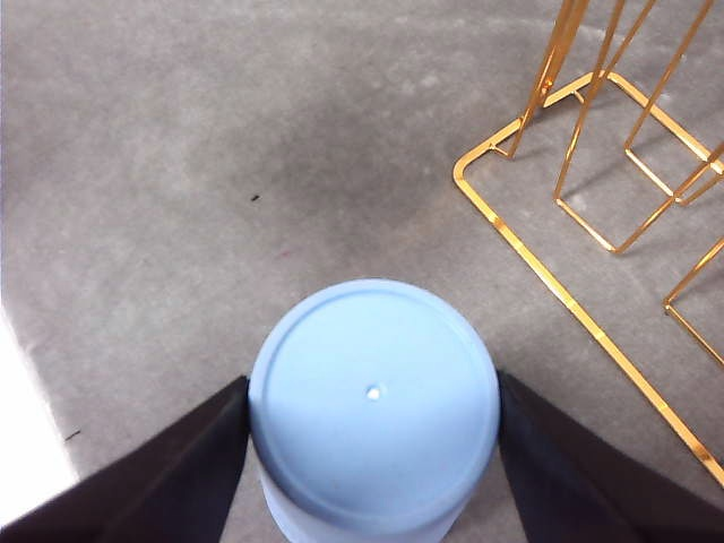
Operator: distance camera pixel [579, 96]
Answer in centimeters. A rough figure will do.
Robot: about 32 cm
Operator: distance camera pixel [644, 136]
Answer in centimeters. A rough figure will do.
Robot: about 31 cm
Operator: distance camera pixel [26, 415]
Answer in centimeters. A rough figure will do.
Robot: about 27 cm
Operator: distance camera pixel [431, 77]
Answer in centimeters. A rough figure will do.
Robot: about 33 cm
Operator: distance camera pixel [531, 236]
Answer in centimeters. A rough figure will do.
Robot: about 29 cm
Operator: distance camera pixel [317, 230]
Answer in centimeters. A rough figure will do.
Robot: about 30 cm
